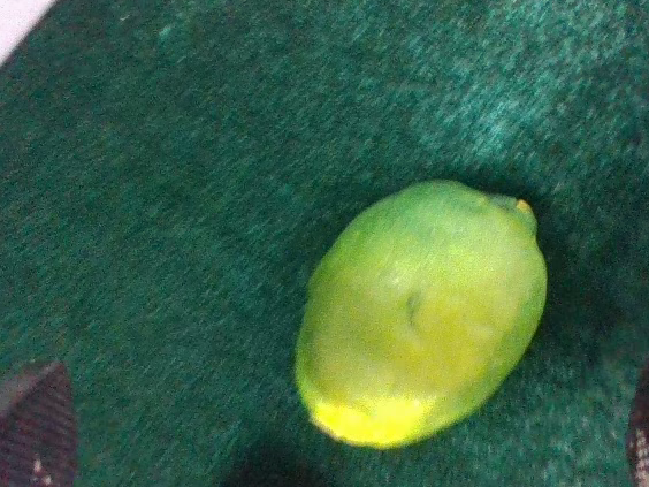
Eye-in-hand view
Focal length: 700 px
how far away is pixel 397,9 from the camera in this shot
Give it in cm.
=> Its depth is about 25.8 cm.
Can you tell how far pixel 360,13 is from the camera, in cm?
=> 25.8 cm.
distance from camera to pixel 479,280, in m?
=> Around 0.193 m.
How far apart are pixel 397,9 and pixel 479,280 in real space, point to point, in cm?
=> Close to 11.7 cm.
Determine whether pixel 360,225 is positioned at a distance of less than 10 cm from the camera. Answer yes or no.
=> No
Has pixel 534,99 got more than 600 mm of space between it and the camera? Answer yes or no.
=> No
